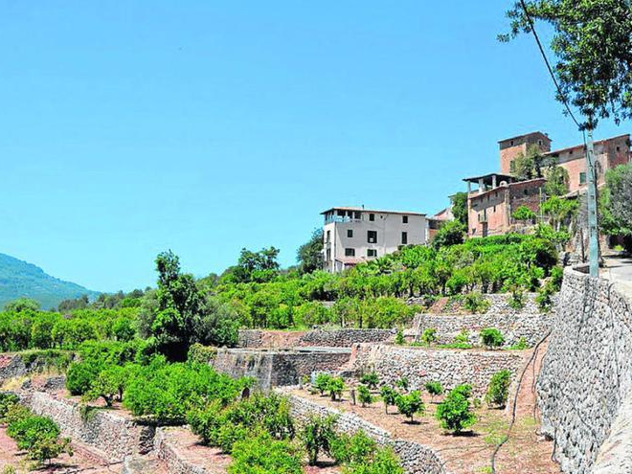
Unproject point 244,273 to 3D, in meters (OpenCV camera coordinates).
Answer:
(-8.49, 4.36, 78.37)

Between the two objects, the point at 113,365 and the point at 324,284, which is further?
the point at 324,284

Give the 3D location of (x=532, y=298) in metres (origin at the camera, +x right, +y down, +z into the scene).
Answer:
(10.61, 3.00, 31.18)

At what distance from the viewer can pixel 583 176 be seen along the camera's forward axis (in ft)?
240

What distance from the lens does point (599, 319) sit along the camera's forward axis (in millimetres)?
13204

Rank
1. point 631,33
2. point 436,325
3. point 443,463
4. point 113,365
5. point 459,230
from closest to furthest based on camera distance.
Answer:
point 443,463, point 631,33, point 436,325, point 113,365, point 459,230

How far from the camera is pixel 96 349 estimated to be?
4706 cm

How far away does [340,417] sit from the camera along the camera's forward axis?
2235cm

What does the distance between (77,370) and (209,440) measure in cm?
1617

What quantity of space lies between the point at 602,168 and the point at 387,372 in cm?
5242

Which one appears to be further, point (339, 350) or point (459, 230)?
point (459, 230)

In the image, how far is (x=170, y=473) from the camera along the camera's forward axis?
24.5 m

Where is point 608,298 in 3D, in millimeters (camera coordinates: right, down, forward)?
(5875, 1233, 12714)

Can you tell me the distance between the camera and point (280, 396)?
27.2 metres

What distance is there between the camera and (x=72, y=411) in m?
35.1

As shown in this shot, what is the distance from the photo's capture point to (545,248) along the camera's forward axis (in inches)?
1528

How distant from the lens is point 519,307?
30.5 m

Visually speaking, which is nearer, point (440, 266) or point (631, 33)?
point (631, 33)

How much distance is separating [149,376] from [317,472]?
16.1 m

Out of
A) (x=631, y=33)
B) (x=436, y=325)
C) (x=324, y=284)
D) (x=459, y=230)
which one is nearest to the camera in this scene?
(x=631, y=33)

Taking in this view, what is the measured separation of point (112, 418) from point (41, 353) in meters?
22.5

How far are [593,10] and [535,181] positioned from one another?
176ft

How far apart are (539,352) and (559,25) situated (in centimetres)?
1187
